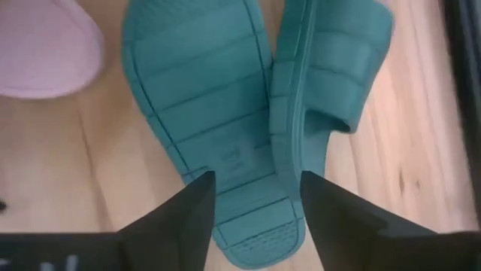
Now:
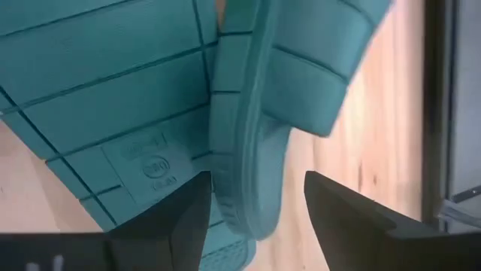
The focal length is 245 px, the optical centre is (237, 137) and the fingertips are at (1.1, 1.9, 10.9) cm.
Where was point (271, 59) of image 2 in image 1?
[308, 73]
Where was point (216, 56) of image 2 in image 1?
[272, 75]
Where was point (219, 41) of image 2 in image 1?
[273, 65]
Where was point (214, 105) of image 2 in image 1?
[272, 105]
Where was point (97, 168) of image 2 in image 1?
[196, 152]
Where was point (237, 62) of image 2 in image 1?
[286, 77]
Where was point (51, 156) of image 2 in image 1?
[168, 144]
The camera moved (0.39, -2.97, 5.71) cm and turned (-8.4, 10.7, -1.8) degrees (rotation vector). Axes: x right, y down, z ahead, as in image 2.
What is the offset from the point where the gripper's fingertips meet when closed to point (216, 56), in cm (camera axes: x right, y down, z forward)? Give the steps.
In image 1: (272, 75)
Lens distortion: small, but there's too little parallax to triangulate reliably
Estimated depth ~ 10.0 cm
Right of the camera = (x - centre x) * depth / focal length = (216 - 237) * 10.0 / 245 = -0.9 cm
Down from the camera = (y - centre y) * depth / focal length = (56 - 137) * 10.0 / 245 = -3.3 cm
Offset = (right, down, depth) - fingertips = (-0.9, -3.3, 10.0) - (1.1, 1.9, 10.9) = (-2.0, -5.2, -0.9) cm
If I closed now, would that point be between the fingertips? no
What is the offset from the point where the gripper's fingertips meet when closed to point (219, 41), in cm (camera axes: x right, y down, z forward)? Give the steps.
In image 1: (273, 65)
Lens distortion: small, but there's too little parallax to triangulate reliably
Estimated depth ~ 9.9 cm
Right of the camera = (x - centre x) * depth / focal length = (219 - 237) * 9.9 / 245 = -0.7 cm
Down from the camera = (y - centre y) * depth / focal length = (41 - 137) * 9.9 / 245 = -3.9 cm
Offset = (right, down, depth) - fingertips = (-0.7, -3.9, 9.9) - (1.1, 1.9, 10.9) = (-1.8, -5.8, -1.0) cm
If I closed now, would that point be between the fingertips? no
